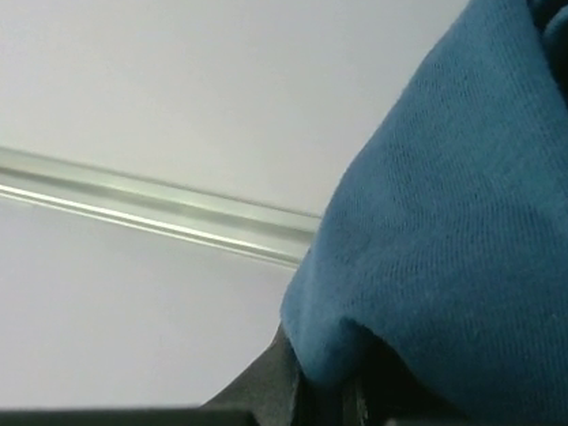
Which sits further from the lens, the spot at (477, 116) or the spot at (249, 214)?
I'd go with the spot at (249, 214).
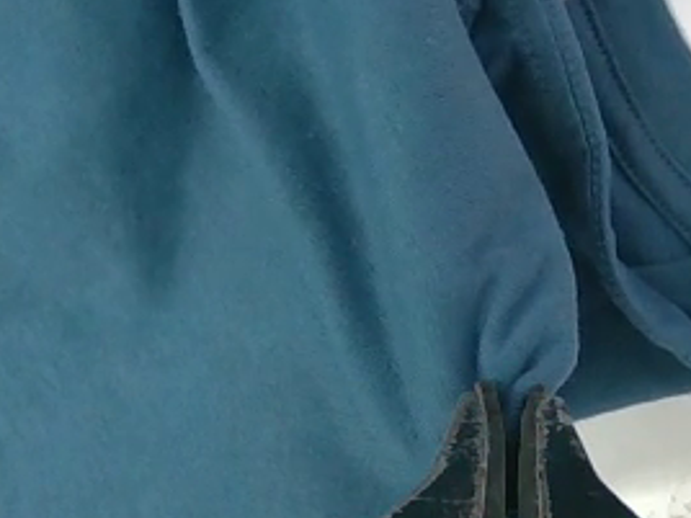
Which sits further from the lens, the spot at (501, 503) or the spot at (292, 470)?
I'd go with the spot at (292, 470).
